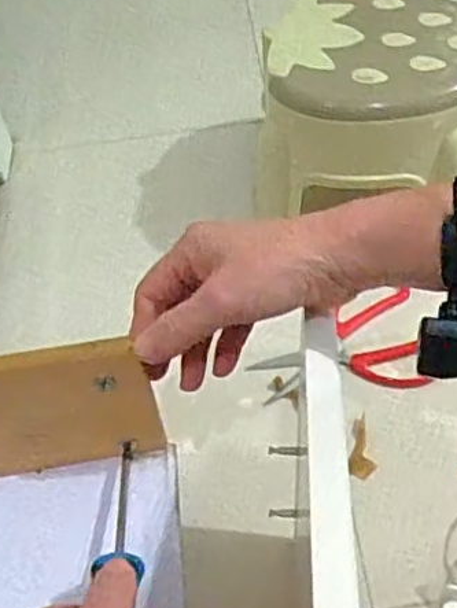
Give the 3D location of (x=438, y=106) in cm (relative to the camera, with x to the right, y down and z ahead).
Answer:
(18.8, -17.6, 67.0)

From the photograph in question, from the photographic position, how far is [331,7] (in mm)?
760

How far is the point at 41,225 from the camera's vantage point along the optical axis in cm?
91.8

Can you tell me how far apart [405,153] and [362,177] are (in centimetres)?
4.6

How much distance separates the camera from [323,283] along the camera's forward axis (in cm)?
38.7

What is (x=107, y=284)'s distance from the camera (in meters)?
0.84

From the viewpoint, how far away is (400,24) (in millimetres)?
726

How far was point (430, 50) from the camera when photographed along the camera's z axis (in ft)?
2.30

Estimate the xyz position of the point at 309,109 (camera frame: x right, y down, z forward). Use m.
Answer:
(0.072, -0.175, 0.681)

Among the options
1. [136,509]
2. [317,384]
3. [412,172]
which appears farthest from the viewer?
[412,172]

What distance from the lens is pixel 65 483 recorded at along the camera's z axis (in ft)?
1.61

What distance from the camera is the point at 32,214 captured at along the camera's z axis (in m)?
0.93

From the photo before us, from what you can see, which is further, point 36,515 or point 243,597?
point 243,597

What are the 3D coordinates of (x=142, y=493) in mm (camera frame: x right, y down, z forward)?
(-50, 110, 483)

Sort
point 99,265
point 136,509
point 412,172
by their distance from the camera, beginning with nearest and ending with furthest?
point 136,509, point 412,172, point 99,265

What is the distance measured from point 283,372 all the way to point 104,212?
12.39 inches

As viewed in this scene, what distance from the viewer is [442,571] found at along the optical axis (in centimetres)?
60.5

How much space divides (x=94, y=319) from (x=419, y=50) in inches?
16.62

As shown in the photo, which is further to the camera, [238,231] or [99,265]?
[99,265]

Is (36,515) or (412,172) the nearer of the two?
(36,515)

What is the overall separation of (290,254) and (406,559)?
32.9 cm

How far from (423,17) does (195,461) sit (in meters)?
0.47

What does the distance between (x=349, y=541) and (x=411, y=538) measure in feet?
1.02
